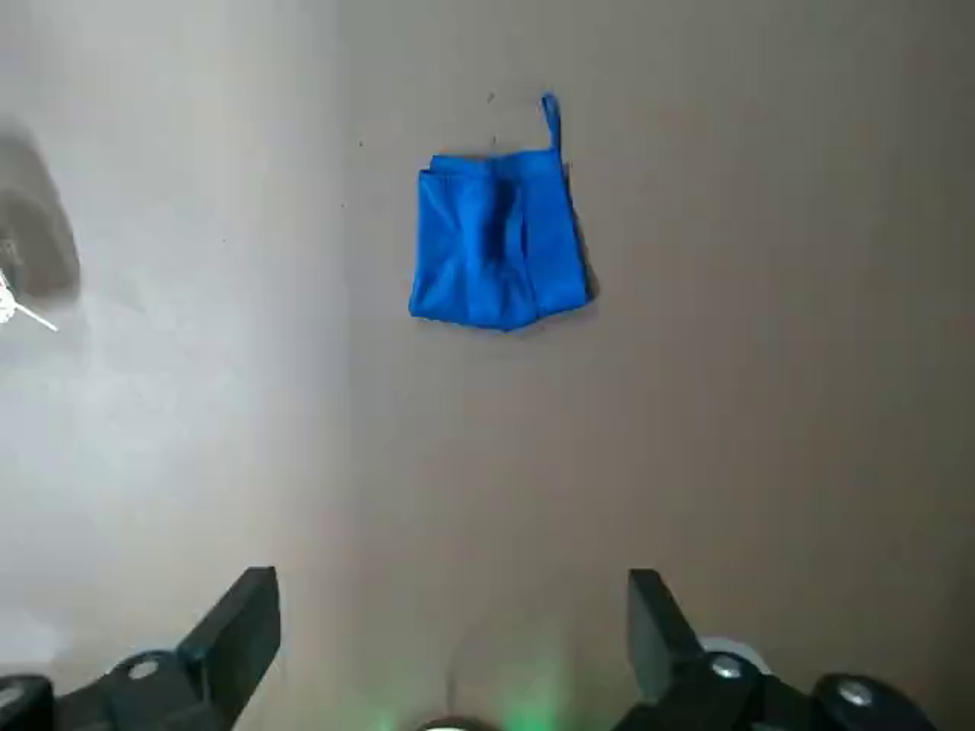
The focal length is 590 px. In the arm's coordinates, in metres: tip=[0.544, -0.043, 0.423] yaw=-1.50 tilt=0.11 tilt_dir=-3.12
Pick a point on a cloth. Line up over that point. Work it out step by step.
Cloth: at (498, 252)
Spot straight below the gripper: (483, 327)
Error right in the image ~ 0.015 m
Error up in the image ~ 0.069 m
Image right, in the arm's axes = (cos(yaw), sin(yaw)) = (cos(-1.50), sin(-1.50)) = (0.071, -0.997)
Image up, in the arm's axes = (-sin(yaw), cos(yaw)) = (0.997, 0.071)
Move = error right * image right + error up * image up = 0.015 * (0.071, -0.997) + 0.069 * (0.997, 0.071) = (0.070, -0.010) m
New position = tip + move = (0.544, -0.043) + (0.070, -0.010) = (0.614, -0.053) m
Distance to move = sqrt(0.070**2 + (-0.010)**2) = 0.071 m
Lined up to begin with (within 0.02 m)? 0.071 >= 0.02, so no
